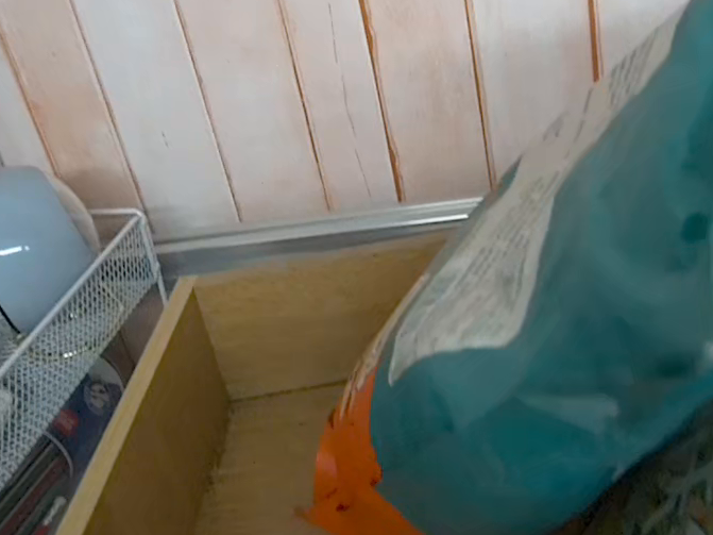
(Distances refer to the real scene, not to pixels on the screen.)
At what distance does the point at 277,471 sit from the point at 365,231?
161 mm

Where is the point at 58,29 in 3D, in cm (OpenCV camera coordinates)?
(-19.3, -14.8, 47.0)

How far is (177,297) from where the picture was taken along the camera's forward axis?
0.405 m

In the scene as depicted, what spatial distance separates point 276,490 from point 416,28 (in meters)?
0.260

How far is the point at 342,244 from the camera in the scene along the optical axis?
1.605 feet

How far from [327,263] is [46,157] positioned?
0.248m

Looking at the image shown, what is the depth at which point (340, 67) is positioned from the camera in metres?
0.452

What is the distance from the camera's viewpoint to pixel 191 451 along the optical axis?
0.380 metres

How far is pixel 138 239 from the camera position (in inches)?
18.16

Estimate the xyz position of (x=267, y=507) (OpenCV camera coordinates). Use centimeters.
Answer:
(-4.2, 10.8, 36.9)

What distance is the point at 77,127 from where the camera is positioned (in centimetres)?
50.4

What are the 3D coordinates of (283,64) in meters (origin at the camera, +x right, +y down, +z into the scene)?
(-0.047, -0.125, 0.457)

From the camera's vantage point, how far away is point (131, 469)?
320 mm

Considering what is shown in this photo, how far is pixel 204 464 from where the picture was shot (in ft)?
1.294

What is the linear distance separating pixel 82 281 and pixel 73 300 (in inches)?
0.41

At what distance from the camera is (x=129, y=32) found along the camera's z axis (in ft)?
1.519

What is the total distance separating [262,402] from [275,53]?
0.666 feet
